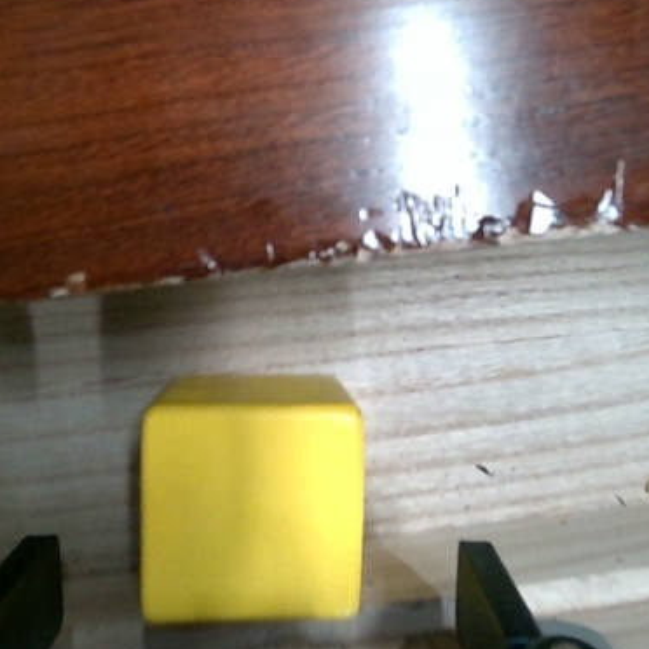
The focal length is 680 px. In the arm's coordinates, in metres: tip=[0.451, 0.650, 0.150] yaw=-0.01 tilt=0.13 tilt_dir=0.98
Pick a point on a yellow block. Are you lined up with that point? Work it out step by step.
Yellow block: at (255, 498)
Spot straight below the gripper: (265, 557)
Gap right in the picture: about -0.002 m
Gap up in the picture: about 0.020 m
Picture right, in the arm's axes = (cos(yaw), sin(yaw)) = (cos(-0.01), sin(-0.01)) = (1.000, -0.010)
Picture up, in the arm's axes = (-sin(yaw), cos(yaw)) = (0.010, 1.000)
Move = gap right * picture right + gap up * picture up = -0.002 * (1.000, -0.010) + 0.020 * (0.010, 1.000) = (-0.002, 0.020) m
New position = tip + move = (0.451, 0.650) + (-0.002, 0.020) = (0.449, 0.670) m
Length of the move = sqrt((-0.002)^2 + 0.020^2) = 0.02010 m
Lined up (within 0.02 m)? 0.02010 >= 0.02, so no
